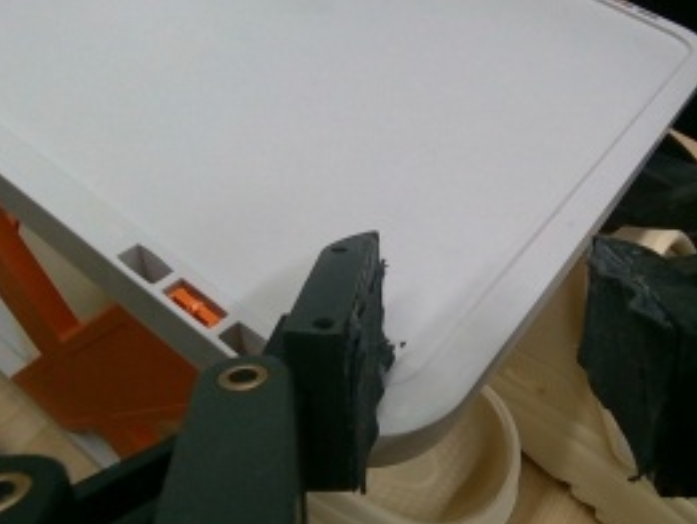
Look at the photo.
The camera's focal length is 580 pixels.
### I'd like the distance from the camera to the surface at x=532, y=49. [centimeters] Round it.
21 cm from the camera.

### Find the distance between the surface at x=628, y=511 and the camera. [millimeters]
Approximately 240 mm.

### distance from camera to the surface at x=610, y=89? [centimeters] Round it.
Its depth is about 19 cm.

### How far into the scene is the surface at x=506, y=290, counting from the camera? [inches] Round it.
Approximately 5 in.

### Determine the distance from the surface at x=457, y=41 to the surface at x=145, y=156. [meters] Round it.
About 0.12 m.

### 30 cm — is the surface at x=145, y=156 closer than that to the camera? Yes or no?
Yes

